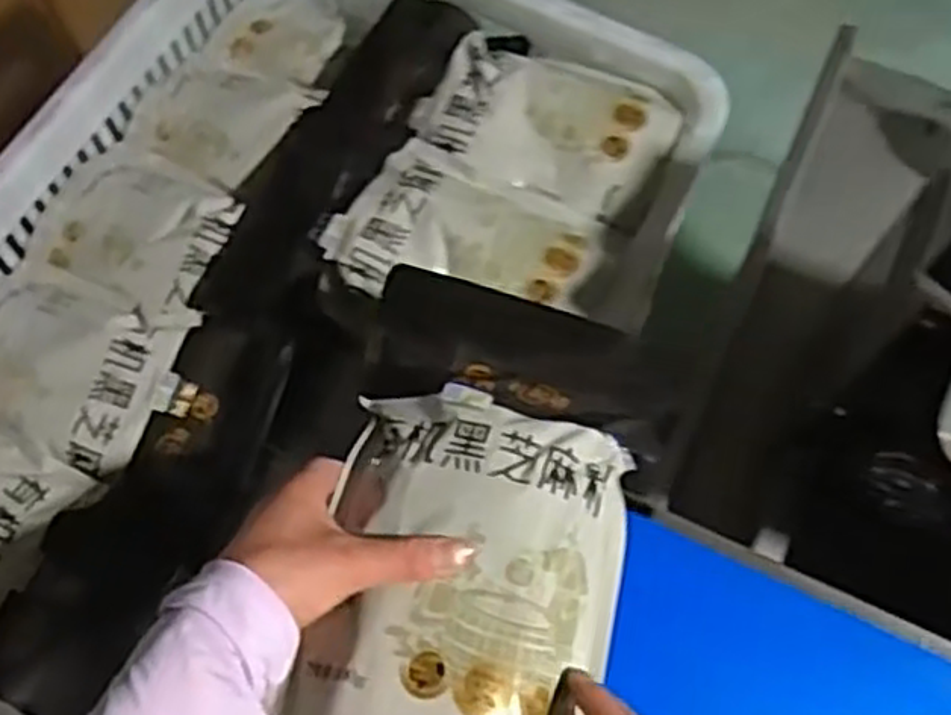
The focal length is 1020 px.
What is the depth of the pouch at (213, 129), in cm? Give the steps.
Endpoints: (125, 140), (324, 93)
Actual size ~ 15.4 cm
Size in the image = sqrt((324 - 125)**2 + (140 - 93)**2) = 204 px
Depth = focal length * actual size / size in the image = 1020 * 15.4 / 204 = 77.0 cm
